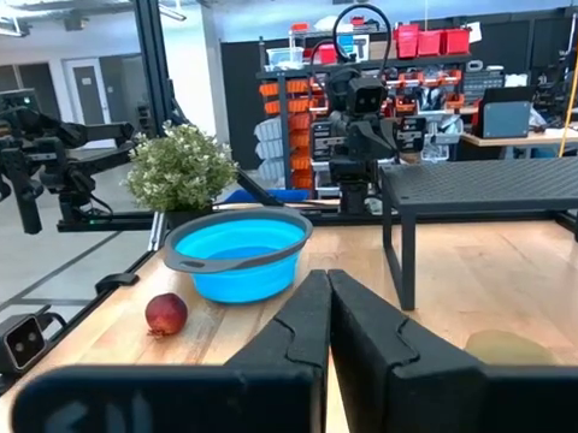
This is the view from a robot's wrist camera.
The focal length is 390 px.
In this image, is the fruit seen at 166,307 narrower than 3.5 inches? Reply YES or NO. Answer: YES
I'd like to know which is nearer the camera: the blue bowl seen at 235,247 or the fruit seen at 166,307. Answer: The fruit, I think.
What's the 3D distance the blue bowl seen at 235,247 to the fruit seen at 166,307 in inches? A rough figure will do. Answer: Best guess: 7 inches.
